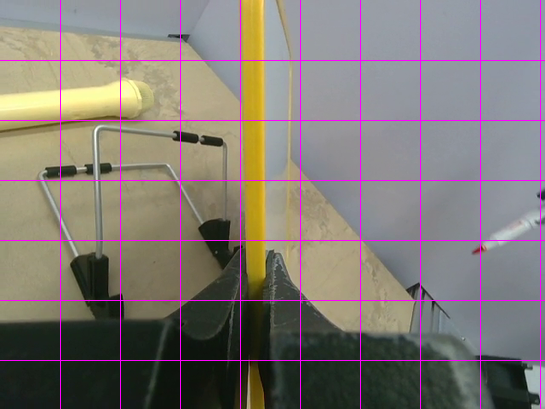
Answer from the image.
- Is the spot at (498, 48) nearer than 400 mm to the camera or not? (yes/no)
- No
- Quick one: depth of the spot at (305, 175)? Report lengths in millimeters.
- ~718 mm
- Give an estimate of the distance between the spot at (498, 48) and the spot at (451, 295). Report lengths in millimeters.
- ~460 mm
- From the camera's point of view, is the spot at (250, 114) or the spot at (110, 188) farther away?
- The spot at (110, 188)
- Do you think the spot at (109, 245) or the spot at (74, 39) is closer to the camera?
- The spot at (109, 245)
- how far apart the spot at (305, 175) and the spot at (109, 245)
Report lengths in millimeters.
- ~465 mm
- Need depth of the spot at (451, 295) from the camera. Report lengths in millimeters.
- ~677 mm
